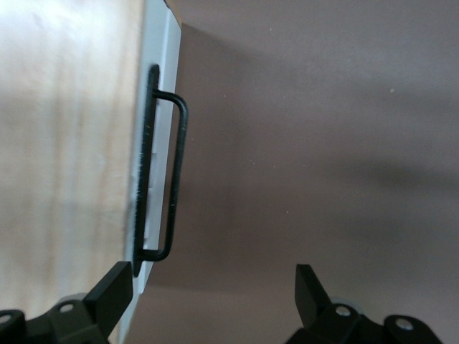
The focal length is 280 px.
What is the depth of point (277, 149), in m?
0.421
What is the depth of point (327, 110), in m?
0.410
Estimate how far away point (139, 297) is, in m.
0.476
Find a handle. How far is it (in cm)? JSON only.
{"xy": [142, 254], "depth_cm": 24.2}
